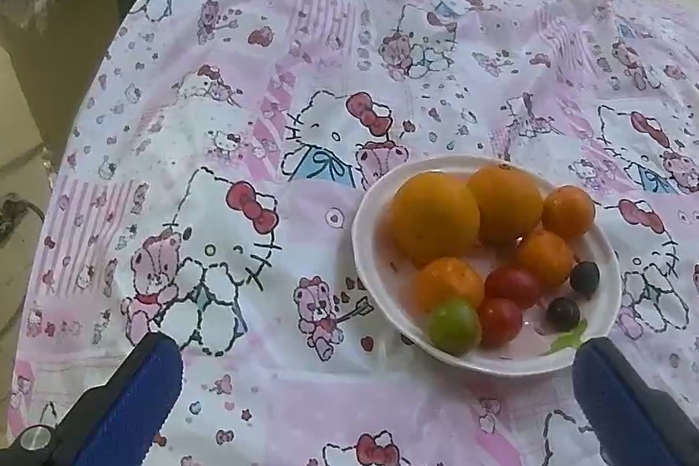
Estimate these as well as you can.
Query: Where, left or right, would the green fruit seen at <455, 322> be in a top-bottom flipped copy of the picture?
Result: right
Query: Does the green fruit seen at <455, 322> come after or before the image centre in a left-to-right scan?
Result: after
